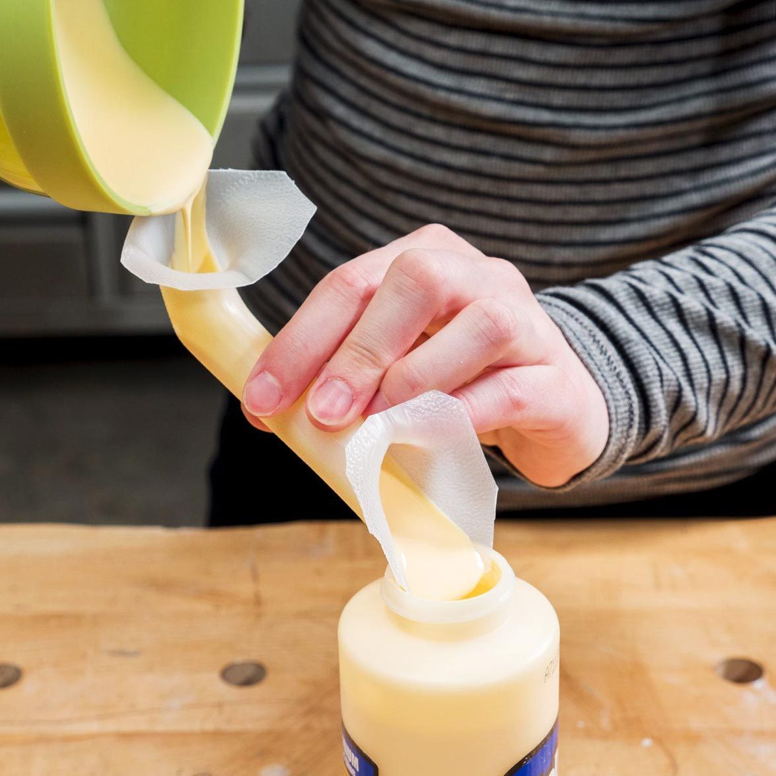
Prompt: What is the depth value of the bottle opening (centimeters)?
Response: 46.0

